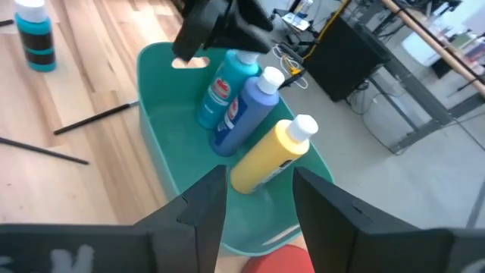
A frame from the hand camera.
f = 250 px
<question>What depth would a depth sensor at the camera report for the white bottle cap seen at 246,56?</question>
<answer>31.6 cm.</answer>
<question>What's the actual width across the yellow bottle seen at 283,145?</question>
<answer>4.7 cm.</answer>
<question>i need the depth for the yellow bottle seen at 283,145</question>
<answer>28.1 cm.</answer>
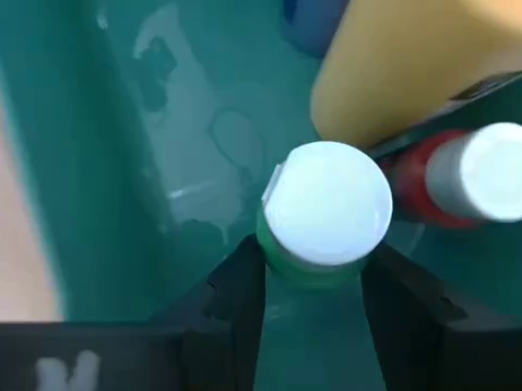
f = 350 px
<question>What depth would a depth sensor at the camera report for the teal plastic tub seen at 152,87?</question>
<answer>18.9 cm.</answer>
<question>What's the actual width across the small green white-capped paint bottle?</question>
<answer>2.6 cm.</answer>
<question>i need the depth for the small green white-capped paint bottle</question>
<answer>7.3 cm.</answer>
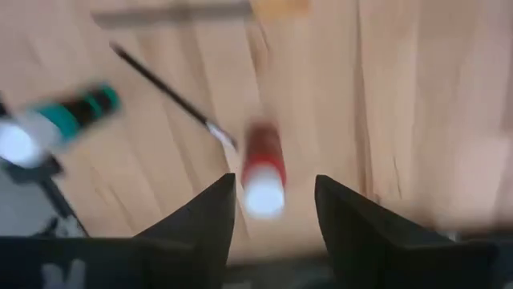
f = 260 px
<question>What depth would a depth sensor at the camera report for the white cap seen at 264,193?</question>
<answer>16.8 cm.</answer>
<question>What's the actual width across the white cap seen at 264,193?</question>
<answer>2.5 cm.</answer>
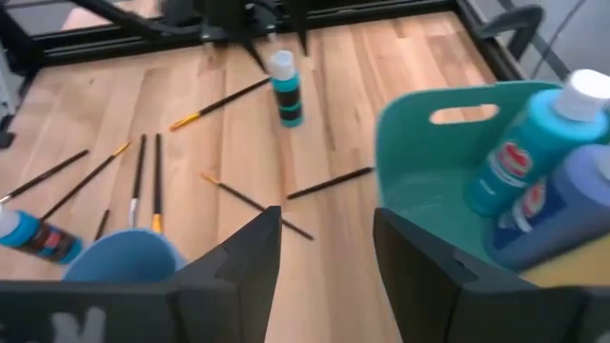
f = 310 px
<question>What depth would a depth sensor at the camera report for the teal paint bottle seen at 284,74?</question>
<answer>34.5 cm.</answer>
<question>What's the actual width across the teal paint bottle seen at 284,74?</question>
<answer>2.8 cm.</answer>
